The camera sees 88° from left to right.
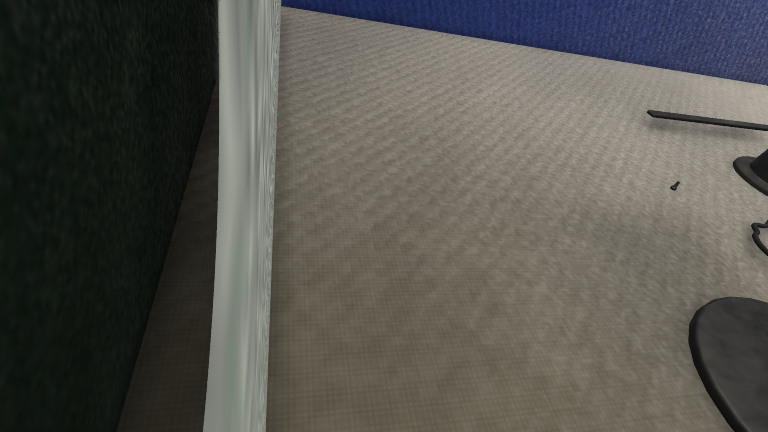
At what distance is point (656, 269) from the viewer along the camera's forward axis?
33.83 inches

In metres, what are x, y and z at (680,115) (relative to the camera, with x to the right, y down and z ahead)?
(1.104, -0.374, 1.494)

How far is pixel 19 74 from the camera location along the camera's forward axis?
26.0cm

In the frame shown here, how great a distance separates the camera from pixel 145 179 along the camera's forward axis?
0.518 m

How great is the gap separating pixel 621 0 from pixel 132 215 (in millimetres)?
2225

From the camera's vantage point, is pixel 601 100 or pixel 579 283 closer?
pixel 579 283

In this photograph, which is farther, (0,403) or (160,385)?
(160,385)

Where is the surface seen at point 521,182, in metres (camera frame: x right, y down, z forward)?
(0.346, -0.084, 1.009)

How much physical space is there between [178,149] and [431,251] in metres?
0.483

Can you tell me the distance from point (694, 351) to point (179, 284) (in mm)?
861

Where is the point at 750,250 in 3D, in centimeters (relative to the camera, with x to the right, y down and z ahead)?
(90.6, 8.5, 99.2)

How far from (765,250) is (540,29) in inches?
53.78

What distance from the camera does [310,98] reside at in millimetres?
1111

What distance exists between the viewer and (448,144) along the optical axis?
107.7 centimetres

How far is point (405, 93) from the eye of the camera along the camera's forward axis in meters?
1.262

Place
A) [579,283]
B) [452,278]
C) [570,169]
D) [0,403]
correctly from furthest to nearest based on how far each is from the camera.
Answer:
[570,169] → [579,283] → [452,278] → [0,403]

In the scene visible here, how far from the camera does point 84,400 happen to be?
36.7 centimetres

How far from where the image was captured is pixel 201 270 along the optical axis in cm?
62.5

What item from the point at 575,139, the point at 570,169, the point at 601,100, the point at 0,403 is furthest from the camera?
the point at 601,100

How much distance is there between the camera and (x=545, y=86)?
5.167 feet

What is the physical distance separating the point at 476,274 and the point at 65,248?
0.602 m

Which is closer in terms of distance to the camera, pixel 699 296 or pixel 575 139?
pixel 699 296

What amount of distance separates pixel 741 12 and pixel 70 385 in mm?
2911
